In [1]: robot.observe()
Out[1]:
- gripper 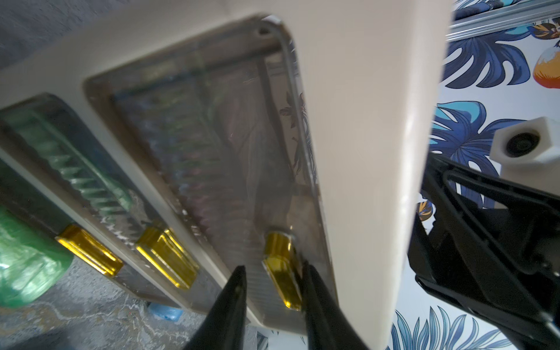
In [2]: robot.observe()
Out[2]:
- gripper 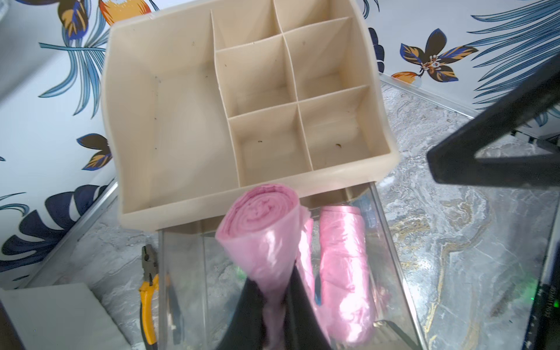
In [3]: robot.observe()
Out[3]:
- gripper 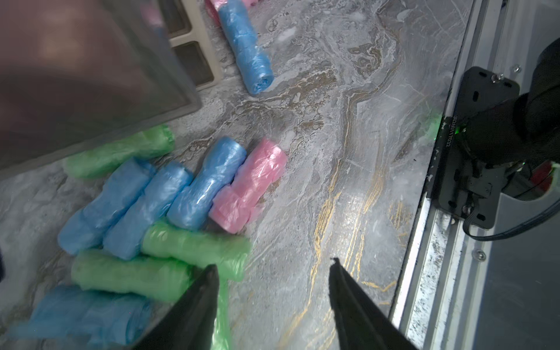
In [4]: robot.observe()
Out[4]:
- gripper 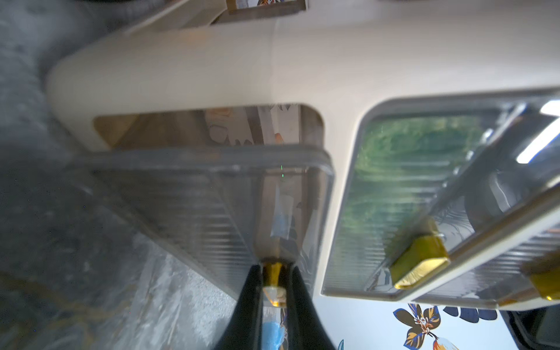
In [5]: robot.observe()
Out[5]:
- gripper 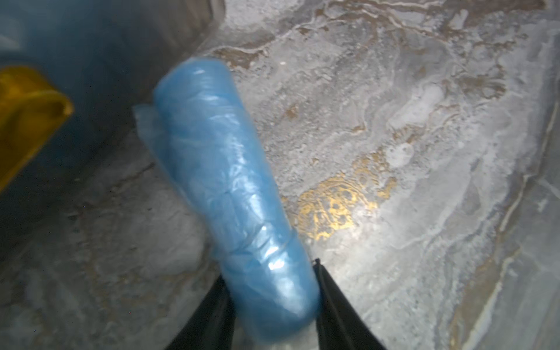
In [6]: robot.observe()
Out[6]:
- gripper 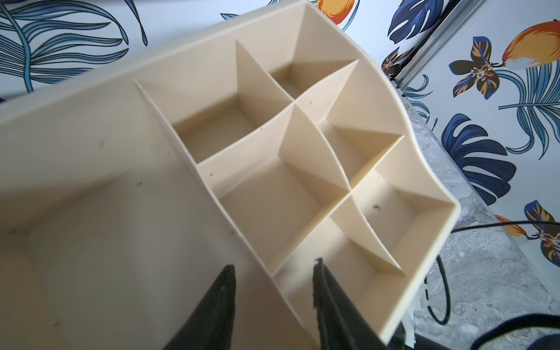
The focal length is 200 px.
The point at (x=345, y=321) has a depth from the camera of 64 millimetres.
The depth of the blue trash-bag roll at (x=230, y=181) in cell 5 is 76 millimetres.
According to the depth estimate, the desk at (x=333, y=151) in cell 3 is 256 millimetres from the camera.
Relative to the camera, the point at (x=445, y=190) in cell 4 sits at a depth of 59 millimetres.
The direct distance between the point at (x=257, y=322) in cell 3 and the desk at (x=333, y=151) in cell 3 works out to 208 millimetres.
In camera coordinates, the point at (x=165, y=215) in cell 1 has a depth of 98 millimetres.
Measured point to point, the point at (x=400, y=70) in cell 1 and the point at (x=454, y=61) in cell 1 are 663 millimetres apart.
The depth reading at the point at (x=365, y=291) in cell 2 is 161 millimetres.
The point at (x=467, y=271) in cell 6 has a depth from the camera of 369 millimetres.
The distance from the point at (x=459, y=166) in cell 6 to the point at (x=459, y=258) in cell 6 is 263 millimetres.
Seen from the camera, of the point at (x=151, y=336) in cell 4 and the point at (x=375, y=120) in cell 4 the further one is the point at (x=151, y=336) in cell 4.
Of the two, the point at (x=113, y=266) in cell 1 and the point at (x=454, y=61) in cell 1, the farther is the point at (x=454, y=61) in cell 1.
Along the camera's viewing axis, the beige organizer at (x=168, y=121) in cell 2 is 193 millimetres out.
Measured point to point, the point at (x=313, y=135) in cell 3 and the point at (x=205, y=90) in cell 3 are 157 millimetres apart.
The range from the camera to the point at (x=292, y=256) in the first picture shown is 88 millimetres.
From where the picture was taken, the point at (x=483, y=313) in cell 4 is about 482 millimetres away.
